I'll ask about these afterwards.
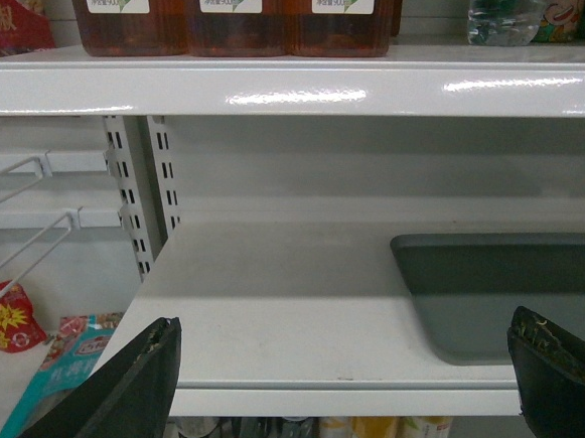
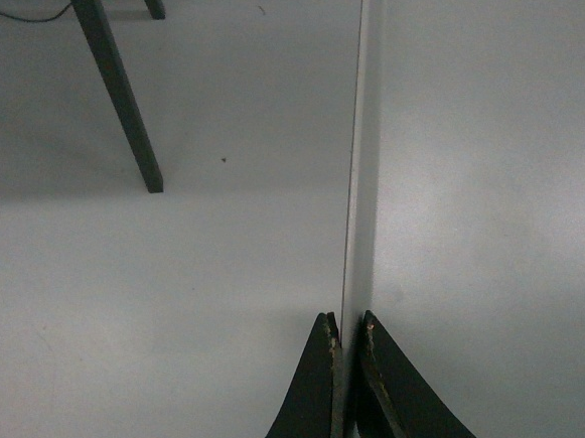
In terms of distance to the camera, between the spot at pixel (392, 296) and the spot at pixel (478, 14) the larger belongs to the spot at pixel (478, 14).
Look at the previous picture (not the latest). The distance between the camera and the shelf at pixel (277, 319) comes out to 477 mm.
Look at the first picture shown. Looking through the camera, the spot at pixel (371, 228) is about 668 mm away.
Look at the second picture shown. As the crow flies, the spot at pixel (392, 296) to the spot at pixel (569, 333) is 48 mm.
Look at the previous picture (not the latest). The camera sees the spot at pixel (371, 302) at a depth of 500 mm.
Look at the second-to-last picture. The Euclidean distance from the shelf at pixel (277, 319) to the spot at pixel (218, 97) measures 292 mm.
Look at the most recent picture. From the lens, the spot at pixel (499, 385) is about 97 mm away.
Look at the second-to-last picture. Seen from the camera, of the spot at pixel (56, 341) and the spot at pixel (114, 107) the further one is the spot at pixel (56, 341).
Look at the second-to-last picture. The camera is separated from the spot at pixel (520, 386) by 92 mm.
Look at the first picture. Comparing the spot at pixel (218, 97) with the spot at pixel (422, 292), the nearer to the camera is the spot at pixel (218, 97).
